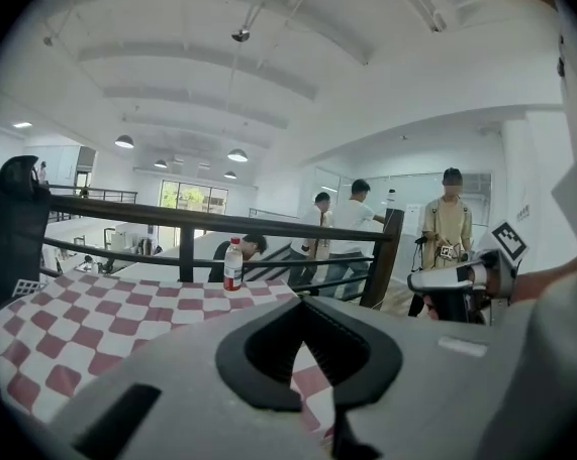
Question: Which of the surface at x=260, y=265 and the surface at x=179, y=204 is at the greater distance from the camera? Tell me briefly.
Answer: The surface at x=179, y=204 is more distant.

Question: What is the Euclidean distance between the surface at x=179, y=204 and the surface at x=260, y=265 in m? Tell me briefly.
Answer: ~6.80 metres

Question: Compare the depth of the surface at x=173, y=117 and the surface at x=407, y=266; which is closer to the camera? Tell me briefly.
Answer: That's the surface at x=407, y=266.

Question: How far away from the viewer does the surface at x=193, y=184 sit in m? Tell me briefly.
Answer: Depth: 5.81 metres.

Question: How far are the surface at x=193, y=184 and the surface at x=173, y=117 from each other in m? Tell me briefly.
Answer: About 2.82 metres apart.

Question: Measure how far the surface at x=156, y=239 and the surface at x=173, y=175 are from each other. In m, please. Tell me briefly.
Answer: Around 2.94 metres, point to point.

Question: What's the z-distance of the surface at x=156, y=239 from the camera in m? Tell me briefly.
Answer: It's about 5.70 metres away.

